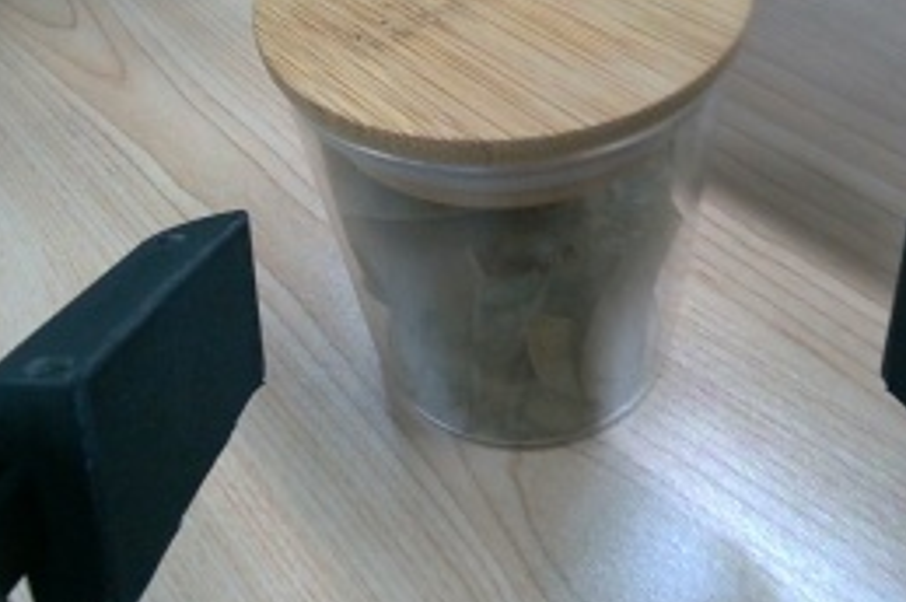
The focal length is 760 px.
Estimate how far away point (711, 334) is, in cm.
16.1
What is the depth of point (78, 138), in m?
0.22
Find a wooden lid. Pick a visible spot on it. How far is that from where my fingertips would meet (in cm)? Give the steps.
Where the fingertips would meet: at (565, 250), depth ≈ 11.2 cm
Wooden lid: at (505, 5), depth ≈ 9.8 cm
Ahead = object depth − fingertip depth = 9.8 − 11.2 = -1.4 cm
Right of the fingertips ≈ -0.9 cm
Down from the fingertips ≈ -3.2 cm
Straight-line distance = √(ahead² + right² + down²) = √((-1.4)² + (-0.9)² + (-3.2)²) = 3.6 cm
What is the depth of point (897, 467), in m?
0.14
